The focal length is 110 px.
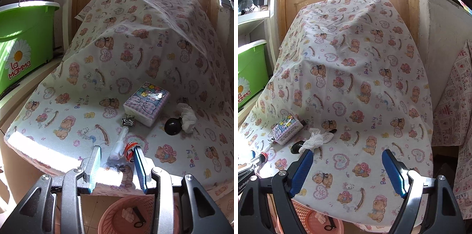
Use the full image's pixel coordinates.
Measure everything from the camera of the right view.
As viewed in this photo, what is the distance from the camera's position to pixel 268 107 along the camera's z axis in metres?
0.28

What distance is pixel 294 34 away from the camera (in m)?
0.29

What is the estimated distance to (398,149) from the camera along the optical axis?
21.9 centimetres

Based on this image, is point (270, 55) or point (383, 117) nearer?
point (383, 117)

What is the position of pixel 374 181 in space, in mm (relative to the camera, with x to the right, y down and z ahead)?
(36, 112, 168)

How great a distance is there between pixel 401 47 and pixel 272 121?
451 millimetres

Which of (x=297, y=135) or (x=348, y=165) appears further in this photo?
(x=297, y=135)

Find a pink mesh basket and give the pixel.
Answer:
(305, 212)

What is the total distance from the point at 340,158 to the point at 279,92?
0.24 metres

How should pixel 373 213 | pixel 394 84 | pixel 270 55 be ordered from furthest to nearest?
1. pixel 270 55
2. pixel 394 84
3. pixel 373 213

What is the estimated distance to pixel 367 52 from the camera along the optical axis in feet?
0.80

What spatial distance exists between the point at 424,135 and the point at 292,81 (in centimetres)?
34.9

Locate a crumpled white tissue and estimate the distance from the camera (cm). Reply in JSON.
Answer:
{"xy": [315, 139], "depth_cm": 21.2}

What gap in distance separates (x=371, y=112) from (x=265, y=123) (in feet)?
1.07

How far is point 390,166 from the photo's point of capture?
8.8cm

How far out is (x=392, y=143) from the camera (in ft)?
0.77

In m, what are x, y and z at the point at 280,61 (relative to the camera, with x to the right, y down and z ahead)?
(-0.291, -0.227, 0.330)

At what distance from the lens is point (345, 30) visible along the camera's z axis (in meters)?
0.23

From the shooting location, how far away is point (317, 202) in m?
0.13
